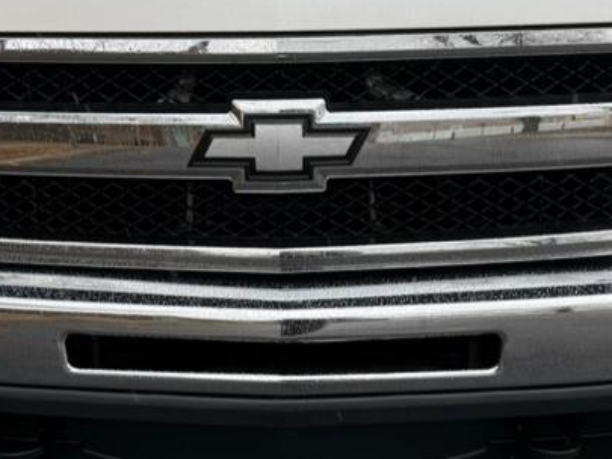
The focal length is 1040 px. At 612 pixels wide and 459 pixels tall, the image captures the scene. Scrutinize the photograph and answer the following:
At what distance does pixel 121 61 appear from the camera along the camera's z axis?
1.65 m

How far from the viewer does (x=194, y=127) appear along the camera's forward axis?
5.41ft

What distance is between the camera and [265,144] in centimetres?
165

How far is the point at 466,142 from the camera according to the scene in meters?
1.68

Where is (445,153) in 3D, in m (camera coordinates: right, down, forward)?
(0.22, -0.12, 1.68)

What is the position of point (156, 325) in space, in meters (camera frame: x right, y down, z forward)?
(-0.24, 0.15, 1.64)

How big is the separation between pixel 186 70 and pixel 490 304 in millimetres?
613

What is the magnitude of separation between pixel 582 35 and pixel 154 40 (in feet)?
2.25

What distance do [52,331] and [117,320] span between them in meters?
0.11

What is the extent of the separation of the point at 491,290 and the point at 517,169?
20 cm

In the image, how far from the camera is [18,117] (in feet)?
5.54

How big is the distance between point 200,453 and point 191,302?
268mm

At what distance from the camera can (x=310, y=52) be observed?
1.62 metres

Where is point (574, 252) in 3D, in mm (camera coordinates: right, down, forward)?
(451, 38, 1762)

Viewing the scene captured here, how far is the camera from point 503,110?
168 centimetres

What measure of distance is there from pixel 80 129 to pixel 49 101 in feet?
0.26

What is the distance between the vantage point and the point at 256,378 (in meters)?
1.64

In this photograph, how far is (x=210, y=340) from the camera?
1.64m
